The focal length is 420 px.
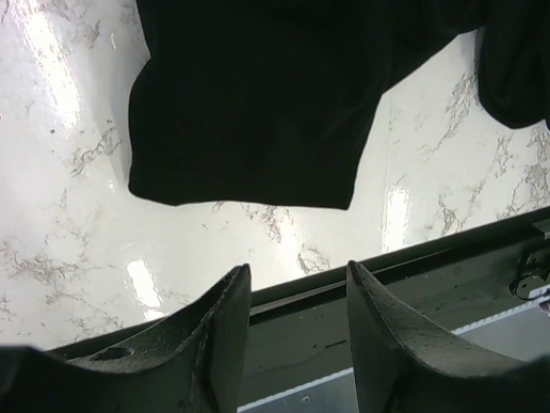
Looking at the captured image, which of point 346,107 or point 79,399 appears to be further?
point 346,107

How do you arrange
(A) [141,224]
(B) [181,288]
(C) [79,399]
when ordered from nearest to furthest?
1. (C) [79,399]
2. (A) [141,224]
3. (B) [181,288]

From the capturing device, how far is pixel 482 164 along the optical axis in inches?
14.11

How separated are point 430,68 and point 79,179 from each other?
246mm

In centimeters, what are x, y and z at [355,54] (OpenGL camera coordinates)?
(4.3, 8.0, -22.1)

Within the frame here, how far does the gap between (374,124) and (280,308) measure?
186mm

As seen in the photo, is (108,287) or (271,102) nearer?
(271,102)

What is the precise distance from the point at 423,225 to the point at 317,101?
198mm

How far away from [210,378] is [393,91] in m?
0.259

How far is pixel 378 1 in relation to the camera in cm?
20.4

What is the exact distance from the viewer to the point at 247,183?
0.286 meters

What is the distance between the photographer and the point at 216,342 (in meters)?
0.090

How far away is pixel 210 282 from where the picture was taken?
340mm

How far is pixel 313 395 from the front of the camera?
0.467 metres

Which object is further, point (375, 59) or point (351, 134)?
point (351, 134)

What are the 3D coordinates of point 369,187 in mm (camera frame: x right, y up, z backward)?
(77, 15, -335)

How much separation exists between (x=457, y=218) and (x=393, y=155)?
0.375 feet

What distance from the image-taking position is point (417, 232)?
1.248 feet

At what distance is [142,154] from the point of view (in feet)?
0.820

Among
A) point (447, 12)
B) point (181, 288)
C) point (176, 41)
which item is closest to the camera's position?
point (176, 41)

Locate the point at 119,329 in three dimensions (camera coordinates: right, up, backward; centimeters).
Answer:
(-12.4, -9.8, -33.9)

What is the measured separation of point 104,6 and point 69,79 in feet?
0.142

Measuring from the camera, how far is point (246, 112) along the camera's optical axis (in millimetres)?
240
